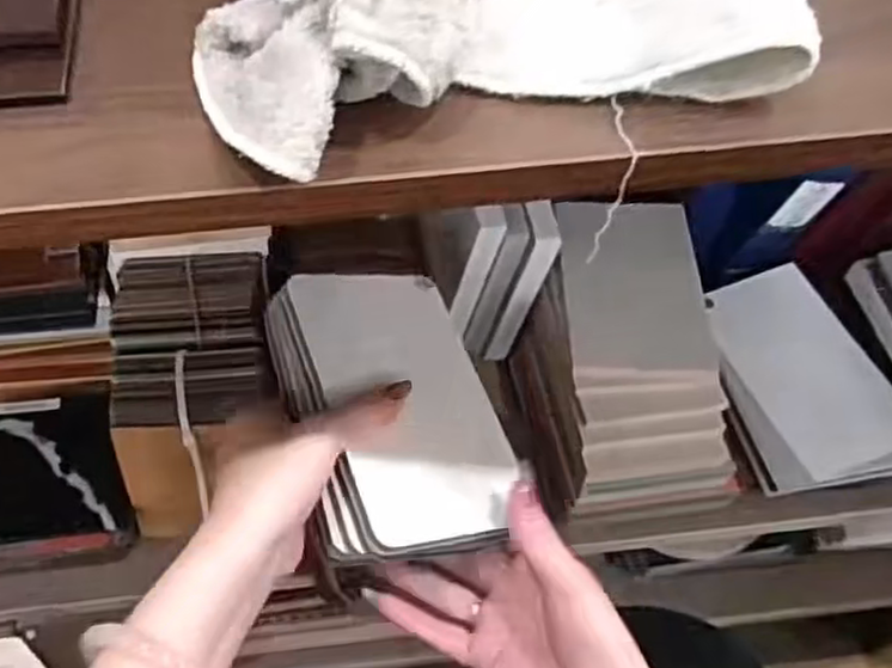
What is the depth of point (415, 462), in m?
0.443
